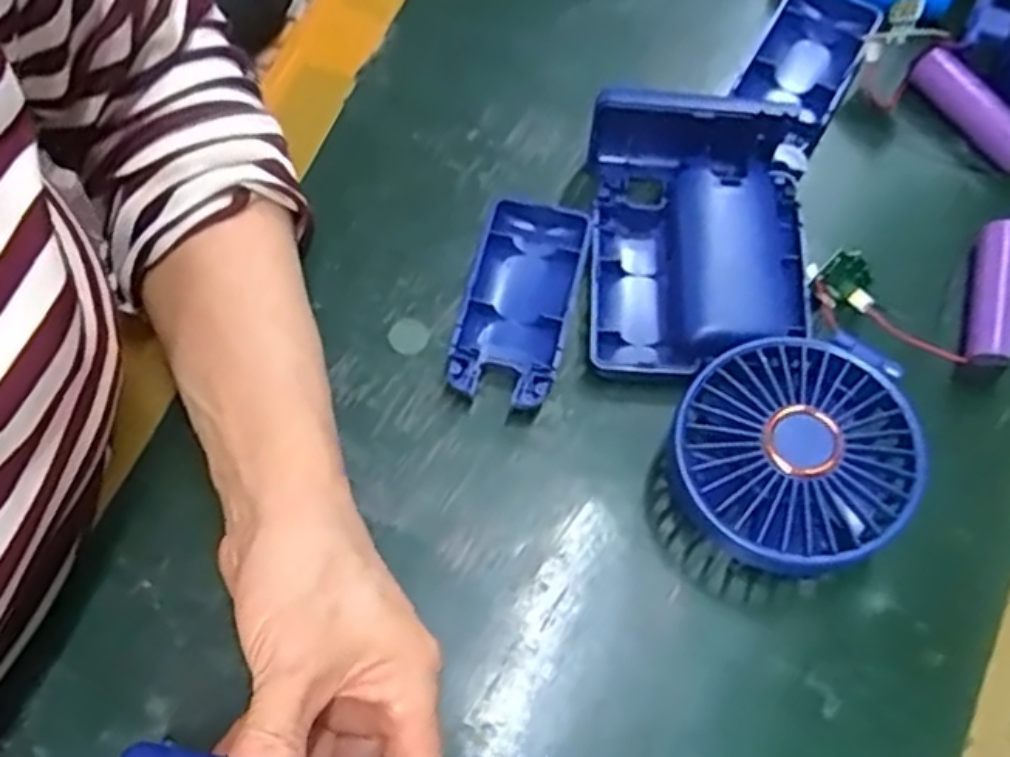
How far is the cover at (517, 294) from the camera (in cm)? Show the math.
Edge pixels: (563, 208), (513, 412)
True size ≈ 8.9 cm
Size in the image = √((563 - 513)² + (412 - 208)²) = 210 px
Focal length ≈ 870 px
Depth = focal length · true size / size in the image = 870 · 8.9 / 210 = 36.9 cm
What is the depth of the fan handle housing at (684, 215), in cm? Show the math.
Edge pixels: (691, 93), (691, 375)
True size ≈ 11.8 cm
Size in the image = 375 - 93 = 282 px
Depth = focal length · true size / size in the image = 870 · 11.8 / 282 = 36.4 cm
